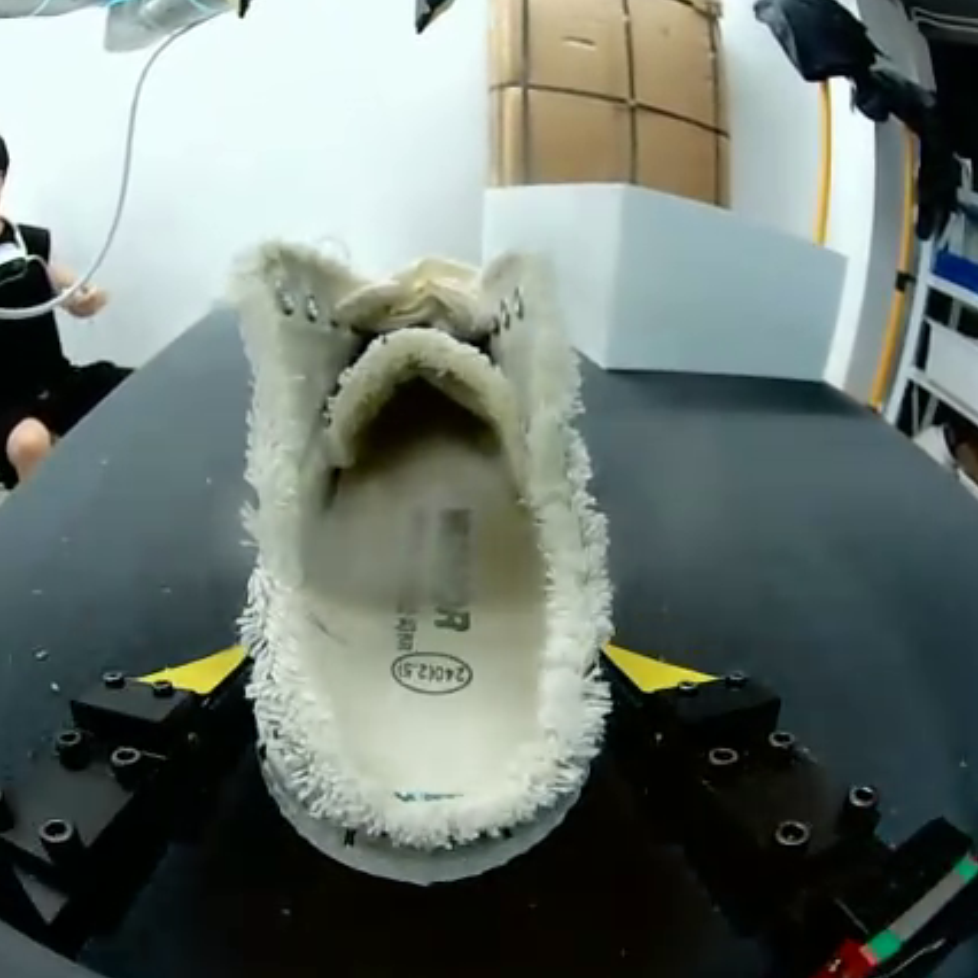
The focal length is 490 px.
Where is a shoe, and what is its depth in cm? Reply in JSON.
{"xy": [423, 621], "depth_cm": 11.3}
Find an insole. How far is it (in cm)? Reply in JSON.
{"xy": [423, 575], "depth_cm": 12.6}
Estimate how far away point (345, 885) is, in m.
0.074
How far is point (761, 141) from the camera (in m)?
1.003
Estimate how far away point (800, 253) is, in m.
0.303
